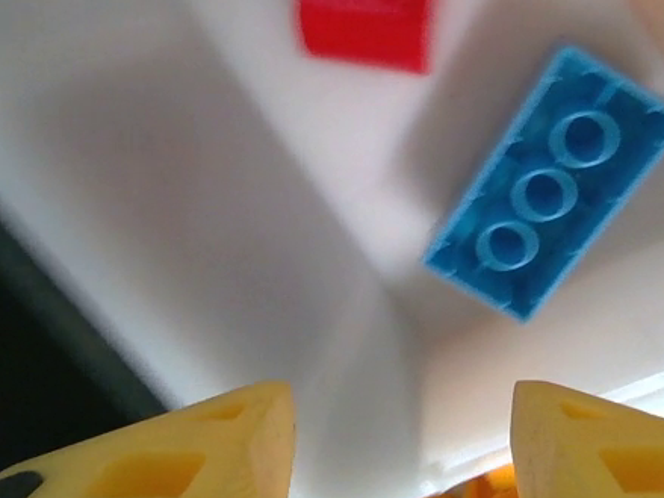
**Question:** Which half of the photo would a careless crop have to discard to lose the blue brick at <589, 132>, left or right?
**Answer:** right

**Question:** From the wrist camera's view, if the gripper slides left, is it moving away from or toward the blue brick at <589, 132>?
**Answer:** away from

